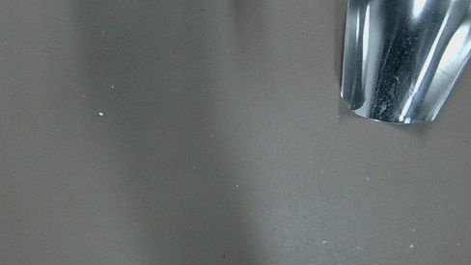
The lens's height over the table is 0.340 m.
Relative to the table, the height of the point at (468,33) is 0.031 m.
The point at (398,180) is 0.000 m above the table.
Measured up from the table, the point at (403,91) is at 0.021 m.
